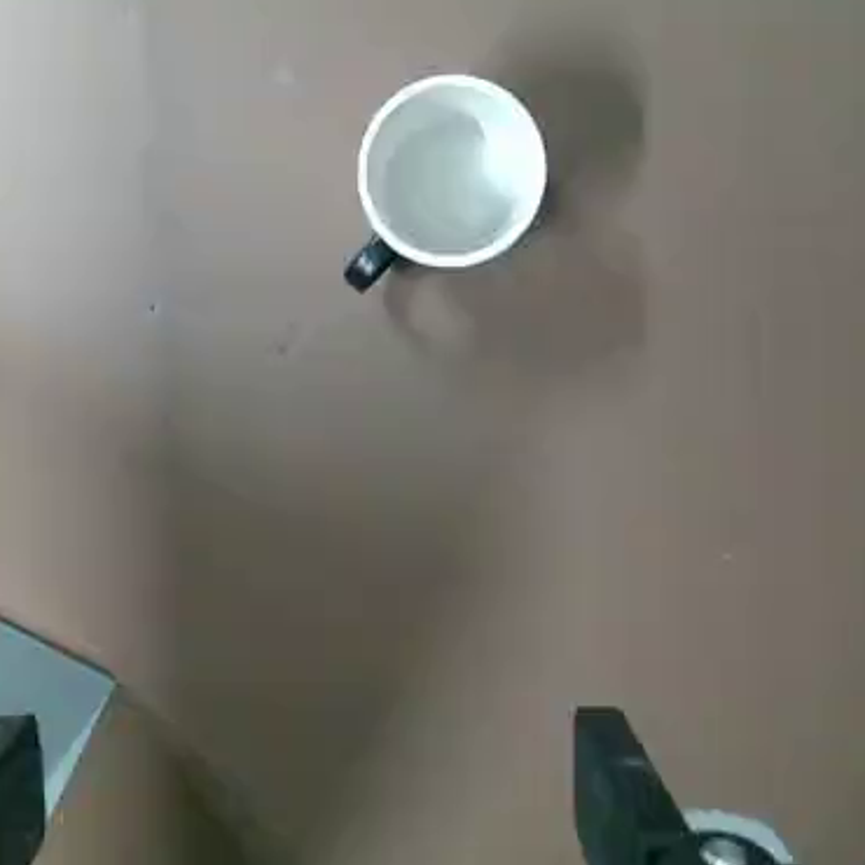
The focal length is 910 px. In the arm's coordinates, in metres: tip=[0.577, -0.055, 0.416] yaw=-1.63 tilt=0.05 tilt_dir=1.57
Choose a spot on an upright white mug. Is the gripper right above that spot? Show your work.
Upright white mug: at (454, 171)
Spot straight below the gripper: (384, 411)
Error right in the picture ~ 0.044 m
Error up in the picture ~ 0.144 m
Picture right, in the arm's axes = (cos(yaw), sin(yaw)) = (cos(-1.63), sin(-1.63)) = (-0.059, -0.998)
Picture up, in the arm's axes = (-sin(yaw), cos(yaw)) = (0.998, -0.059)
Move = error right * picture right + error up * picture up = 0.044 * (-0.059, -0.998) + 0.144 * (0.998, -0.059) = (0.141, -0.052) m
Target = tip + move = (0.577, -0.055) + (0.141, -0.052) = (0.718, -0.107) m
Distance to move = sqrt(0.141**2 + (-0.052)**2) = 0.150 m
Lined up (within 0.02 m)? 0.150 >= 0.02, so no
